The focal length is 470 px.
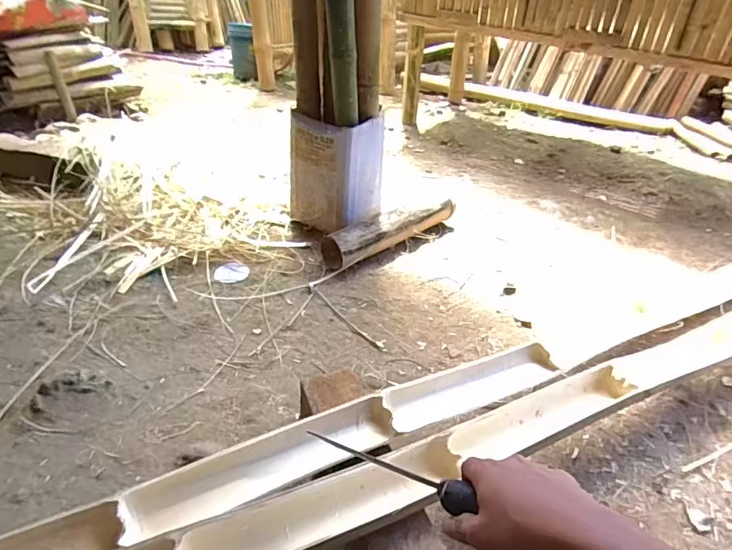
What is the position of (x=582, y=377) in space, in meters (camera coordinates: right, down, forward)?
(0.421, 0.200, 0.921)

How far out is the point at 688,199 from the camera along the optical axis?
6.212ft

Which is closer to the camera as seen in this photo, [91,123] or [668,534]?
[668,534]

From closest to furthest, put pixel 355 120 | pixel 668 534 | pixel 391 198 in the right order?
pixel 668 534 → pixel 355 120 → pixel 391 198

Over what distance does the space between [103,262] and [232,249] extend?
1.105 ft

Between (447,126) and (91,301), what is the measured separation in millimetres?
1835

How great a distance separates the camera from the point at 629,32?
1.66m

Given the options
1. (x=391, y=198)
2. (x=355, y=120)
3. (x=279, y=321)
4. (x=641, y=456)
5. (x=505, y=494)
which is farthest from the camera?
(x=391, y=198)

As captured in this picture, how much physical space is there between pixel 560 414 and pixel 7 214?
1596mm

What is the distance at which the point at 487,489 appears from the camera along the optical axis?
1.218ft

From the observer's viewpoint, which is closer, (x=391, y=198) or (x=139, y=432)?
(x=139, y=432)

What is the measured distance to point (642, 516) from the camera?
820 millimetres

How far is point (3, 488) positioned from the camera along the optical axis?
762mm

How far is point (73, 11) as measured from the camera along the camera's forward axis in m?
2.22

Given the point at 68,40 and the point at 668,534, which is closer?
the point at 668,534

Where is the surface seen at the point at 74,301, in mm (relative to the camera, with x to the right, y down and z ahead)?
(-711, 64, 1154)

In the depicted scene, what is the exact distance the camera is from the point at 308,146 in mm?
1344

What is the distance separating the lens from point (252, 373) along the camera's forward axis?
1.01m

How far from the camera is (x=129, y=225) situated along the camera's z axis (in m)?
1.37

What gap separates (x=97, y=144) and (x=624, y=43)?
184.6 centimetres

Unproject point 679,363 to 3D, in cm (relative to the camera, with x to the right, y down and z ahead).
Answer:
(63.9, 18.0, 96.3)

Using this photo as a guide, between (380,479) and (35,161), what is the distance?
150.6 centimetres

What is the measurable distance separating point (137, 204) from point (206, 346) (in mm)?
621
